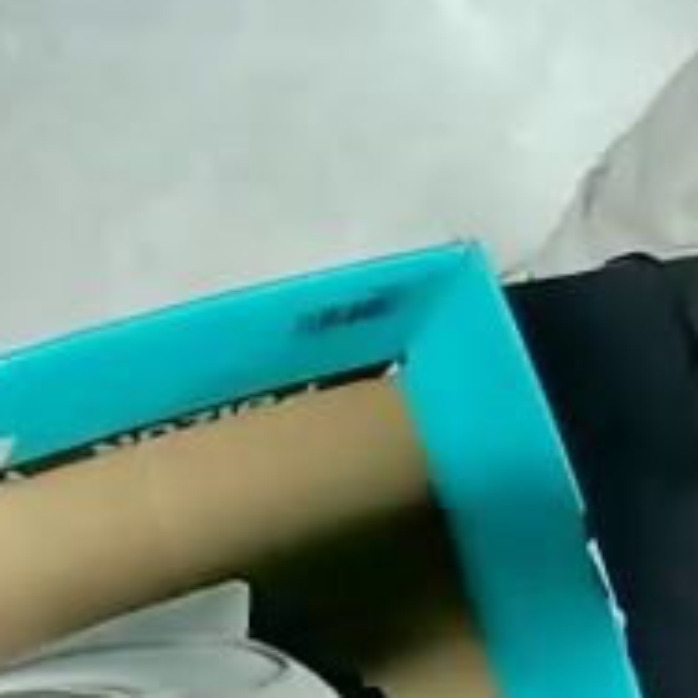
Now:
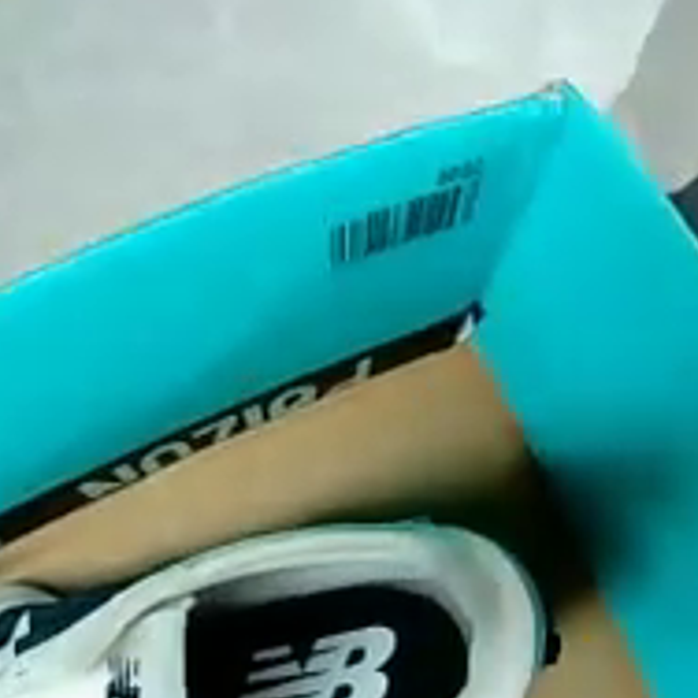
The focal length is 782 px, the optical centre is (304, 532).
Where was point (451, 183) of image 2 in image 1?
[382, 294]
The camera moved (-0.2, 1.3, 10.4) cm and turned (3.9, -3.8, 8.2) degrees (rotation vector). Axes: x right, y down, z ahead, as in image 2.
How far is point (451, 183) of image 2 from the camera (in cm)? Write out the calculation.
Same point in image 1: (382, 294)
Lens distortion: too large to triangulate
Depth by eye: about 17.6 cm
